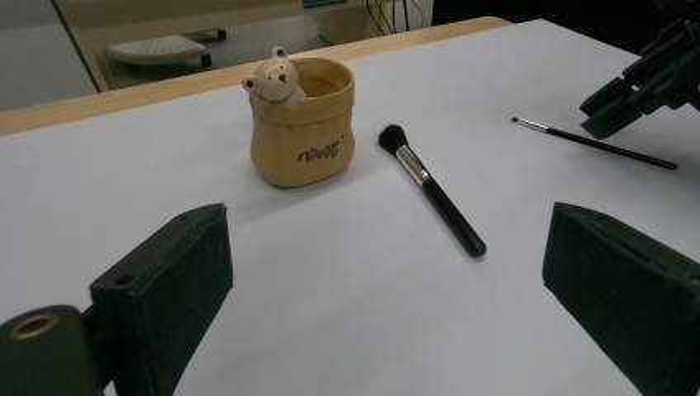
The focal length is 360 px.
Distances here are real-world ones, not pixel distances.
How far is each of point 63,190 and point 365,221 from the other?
0.24 m

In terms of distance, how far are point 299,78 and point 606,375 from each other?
0.928 ft

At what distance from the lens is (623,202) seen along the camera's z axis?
292mm

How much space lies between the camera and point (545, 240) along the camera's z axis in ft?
0.85

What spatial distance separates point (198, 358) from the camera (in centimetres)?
19.1

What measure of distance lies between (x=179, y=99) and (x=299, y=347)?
310 mm

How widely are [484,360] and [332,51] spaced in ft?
1.53

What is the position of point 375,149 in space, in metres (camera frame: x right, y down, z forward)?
(0.023, -0.046, 0.333)

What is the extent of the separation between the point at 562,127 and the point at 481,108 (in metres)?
0.08

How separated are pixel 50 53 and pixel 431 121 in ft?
4.23

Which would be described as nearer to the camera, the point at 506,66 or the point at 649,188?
the point at 649,188

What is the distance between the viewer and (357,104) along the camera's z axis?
38.9 cm

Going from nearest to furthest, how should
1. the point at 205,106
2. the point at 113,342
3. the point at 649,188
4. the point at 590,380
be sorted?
the point at 113,342
the point at 590,380
the point at 649,188
the point at 205,106

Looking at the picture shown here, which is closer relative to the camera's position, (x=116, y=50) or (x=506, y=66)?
(x=506, y=66)

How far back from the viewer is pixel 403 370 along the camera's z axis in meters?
0.19

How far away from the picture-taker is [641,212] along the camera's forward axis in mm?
285

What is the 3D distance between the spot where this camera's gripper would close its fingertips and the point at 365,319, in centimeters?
11.6

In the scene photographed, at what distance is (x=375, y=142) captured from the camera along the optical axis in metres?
0.34

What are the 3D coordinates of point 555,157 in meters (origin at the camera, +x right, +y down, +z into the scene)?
(0.191, -0.038, 0.332)

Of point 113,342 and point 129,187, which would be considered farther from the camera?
point 129,187

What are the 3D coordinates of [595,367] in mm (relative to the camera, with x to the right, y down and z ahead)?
(134, 92, 195)

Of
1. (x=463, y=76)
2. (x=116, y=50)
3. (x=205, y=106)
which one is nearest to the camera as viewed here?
(x=205, y=106)

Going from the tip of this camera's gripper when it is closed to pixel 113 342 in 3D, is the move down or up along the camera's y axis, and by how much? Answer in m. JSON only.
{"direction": "down", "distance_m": 0.017}

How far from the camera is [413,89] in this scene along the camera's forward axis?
1.373ft

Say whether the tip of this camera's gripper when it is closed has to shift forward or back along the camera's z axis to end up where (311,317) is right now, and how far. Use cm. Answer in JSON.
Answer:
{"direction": "forward", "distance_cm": 9.7}

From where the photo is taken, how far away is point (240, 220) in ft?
0.86

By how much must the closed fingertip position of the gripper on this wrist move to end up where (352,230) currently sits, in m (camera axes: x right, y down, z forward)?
(-0.008, 0.015, 0.146)
